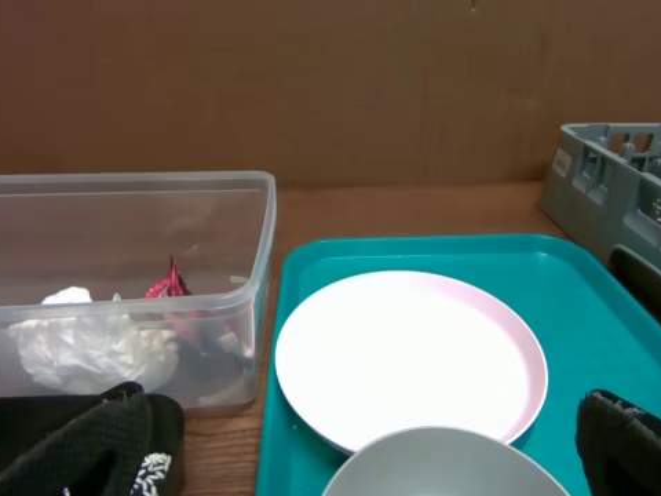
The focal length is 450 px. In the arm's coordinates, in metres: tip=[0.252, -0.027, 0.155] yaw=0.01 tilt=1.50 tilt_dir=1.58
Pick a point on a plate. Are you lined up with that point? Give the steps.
Plate: at (409, 353)
Where the gripper would land if lowered straight down: below the image
Offset right in the image: about 0.039 m
Offset up in the image: about 0.183 m
Image right, in the arm's axes = (cos(yaw), sin(yaw)) = (cos(0.01), sin(0.01)) = (1.000, 0.010)
Image up, in the arm's axes = (-sin(yaw), cos(yaw)) = (-0.010, 1.000)
Move = offset right * image right + offset up * image up = 0.039 * (1.000, 0.010) + 0.183 * (-0.010, 1.000) = (0.037, 0.183) m
New position = tip + move = (0.252, -0.027) + (0.037, 0.183) = (0.289, 0.156) m
Length of the move = sqrt(0.037^2 + 0.183^2) = 0.187 m
Lined up (within 0.02 m)? 0.187 >= 0.02, so no
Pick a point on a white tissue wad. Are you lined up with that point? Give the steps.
White tissue wad: at (84, 353)
Where the gripper would land if lowered straight down: below the image
Offset right in the image: about -0.150 m
Offset up in the image: about 0.117 m
Image right, in the arm's axes = (cos(yaw), sin(yaw)) = (cos(0.01), sin(0.01)) = (1.000, 0.010)
Image up, in the arm's axes = (-sin(yaw), cos(yaw)) = (-0.010, 1.000)
Move = offset right * image right + offset up * image up = -0.150 * (1.000, 0.010) + 0.117 * (-0.010, 1.000) = (-0.151, 0.116) m
New position = tip + move = (0.252, -0.027) + (-0.151, 0.116) = (0.101, 0.089) m
Length of the move = sqrt((-0.151)^2 + 0.116^2) = 0.190 m
Lined up (within 0.02 m)? 0.190 >= 0.02, so no
